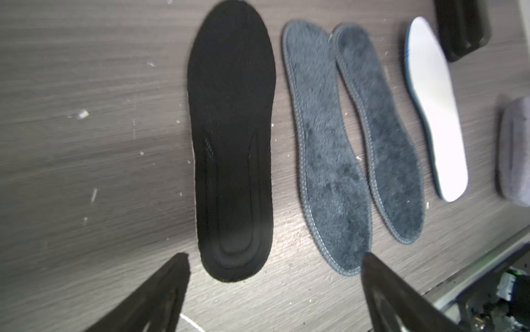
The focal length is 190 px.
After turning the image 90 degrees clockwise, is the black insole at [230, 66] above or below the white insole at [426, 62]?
above
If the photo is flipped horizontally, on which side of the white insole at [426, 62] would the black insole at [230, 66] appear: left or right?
right
